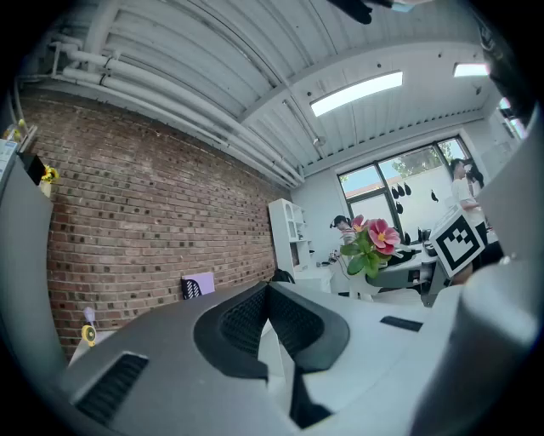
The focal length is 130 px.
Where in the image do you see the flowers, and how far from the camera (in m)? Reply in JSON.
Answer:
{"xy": [371, 243], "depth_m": 0.177}

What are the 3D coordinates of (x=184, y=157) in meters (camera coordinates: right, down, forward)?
(-0.870, -0.608, 1.083)

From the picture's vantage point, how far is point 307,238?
2.425 metres

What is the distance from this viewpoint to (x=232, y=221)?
1420 mm

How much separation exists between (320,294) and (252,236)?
1.579 meters

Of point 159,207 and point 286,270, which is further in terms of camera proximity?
point 286,270

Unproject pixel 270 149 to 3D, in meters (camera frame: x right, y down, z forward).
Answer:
(-0.007, -0.968, 1.679)

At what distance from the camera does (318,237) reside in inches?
101.04

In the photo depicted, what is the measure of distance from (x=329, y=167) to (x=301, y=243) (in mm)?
1833

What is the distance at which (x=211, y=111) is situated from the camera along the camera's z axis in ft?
3.182

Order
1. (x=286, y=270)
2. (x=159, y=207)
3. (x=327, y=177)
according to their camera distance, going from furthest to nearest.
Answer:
1. (x=327, y=177)
2. (x=286, y=270)
3. (x=159, y=207)

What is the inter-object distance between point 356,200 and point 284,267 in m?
2.193

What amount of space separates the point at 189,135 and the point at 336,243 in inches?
114.53

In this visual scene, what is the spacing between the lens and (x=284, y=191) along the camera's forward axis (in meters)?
2.846

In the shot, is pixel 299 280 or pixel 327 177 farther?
pixel 327 177

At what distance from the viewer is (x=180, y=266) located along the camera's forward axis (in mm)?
853

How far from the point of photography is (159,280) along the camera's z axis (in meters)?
0.690

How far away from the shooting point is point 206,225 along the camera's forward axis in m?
1.138
